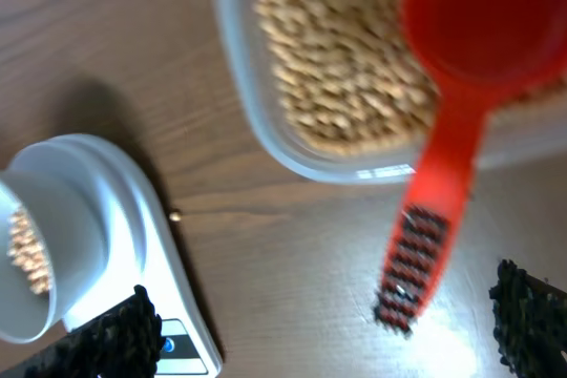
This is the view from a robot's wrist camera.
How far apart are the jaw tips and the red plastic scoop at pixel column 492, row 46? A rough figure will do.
112 mm
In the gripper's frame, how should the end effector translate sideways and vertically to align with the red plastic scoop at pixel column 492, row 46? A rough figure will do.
right 65 mm, then up 67 mm
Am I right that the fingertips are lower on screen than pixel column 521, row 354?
no
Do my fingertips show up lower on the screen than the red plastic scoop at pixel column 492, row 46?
yes
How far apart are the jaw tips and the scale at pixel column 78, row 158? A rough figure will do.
226 mm
